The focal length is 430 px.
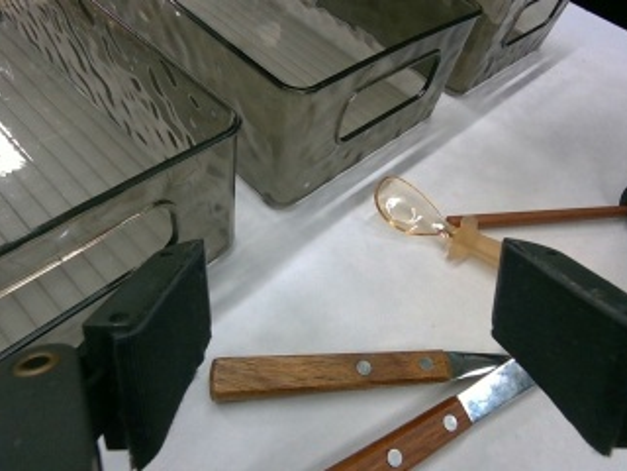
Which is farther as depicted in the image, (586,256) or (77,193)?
(586,256)

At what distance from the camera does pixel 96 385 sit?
65 millimetres

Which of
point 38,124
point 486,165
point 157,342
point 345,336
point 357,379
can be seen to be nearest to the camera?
point 157,342

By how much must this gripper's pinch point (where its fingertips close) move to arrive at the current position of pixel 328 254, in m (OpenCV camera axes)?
(-0.004, 0.002, 0.105)

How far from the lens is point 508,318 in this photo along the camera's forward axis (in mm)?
94

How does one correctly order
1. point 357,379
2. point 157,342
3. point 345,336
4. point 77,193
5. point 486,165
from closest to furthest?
point 157,342, point 357,379, point 345,336, point 77,193, point 486,165

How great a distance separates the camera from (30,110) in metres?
0.24

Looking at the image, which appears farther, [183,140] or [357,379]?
[183,140]

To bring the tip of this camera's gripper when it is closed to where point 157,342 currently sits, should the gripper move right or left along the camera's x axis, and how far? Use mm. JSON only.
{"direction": "left", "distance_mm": 38}

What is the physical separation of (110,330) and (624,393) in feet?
0.26

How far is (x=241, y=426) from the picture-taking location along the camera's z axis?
165 mm

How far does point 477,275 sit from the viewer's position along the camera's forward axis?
0.738 feet

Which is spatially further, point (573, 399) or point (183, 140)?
point (183, 140)

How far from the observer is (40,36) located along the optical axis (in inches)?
10.12

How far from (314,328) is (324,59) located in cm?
21.6

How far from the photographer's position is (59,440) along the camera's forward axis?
0.161 ft

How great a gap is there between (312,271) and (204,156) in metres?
0.09

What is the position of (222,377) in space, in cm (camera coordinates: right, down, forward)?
(-3.5, 5.5, 16.5)

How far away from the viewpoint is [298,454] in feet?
0.53

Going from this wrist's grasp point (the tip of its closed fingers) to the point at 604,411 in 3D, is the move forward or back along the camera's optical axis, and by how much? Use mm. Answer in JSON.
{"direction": "back", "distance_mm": 44}

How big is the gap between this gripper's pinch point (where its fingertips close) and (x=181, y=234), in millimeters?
84

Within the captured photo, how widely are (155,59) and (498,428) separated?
0.21m

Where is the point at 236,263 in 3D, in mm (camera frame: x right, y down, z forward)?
(-38, 14, 207)

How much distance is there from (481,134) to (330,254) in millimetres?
158

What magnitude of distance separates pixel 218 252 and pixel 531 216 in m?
0.18

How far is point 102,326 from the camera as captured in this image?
0.07 meters

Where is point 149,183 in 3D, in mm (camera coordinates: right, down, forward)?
(-52, -16, 135)
